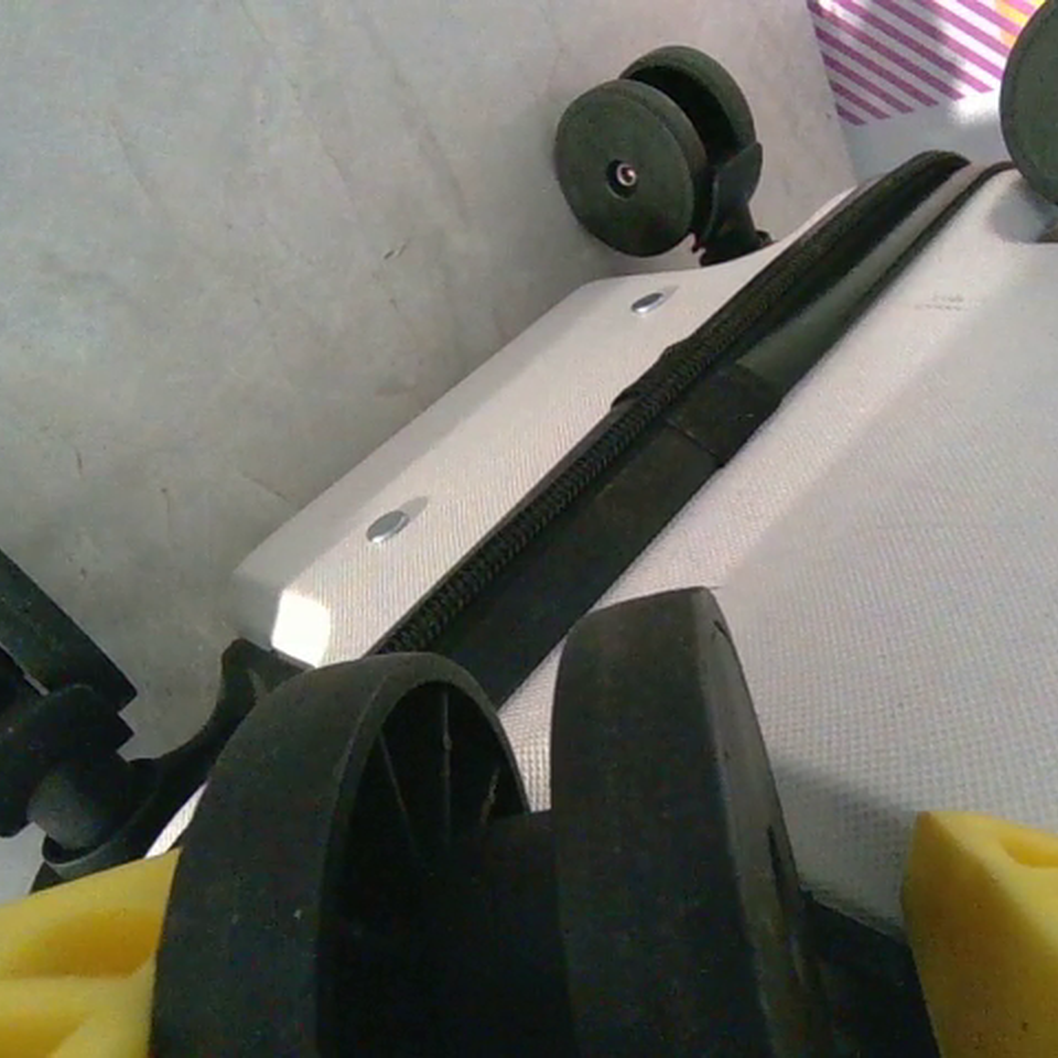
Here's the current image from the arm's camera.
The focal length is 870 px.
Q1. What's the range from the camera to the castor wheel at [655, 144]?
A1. Its depth is about 10.4 inches.

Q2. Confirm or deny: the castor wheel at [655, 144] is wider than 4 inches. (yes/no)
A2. no

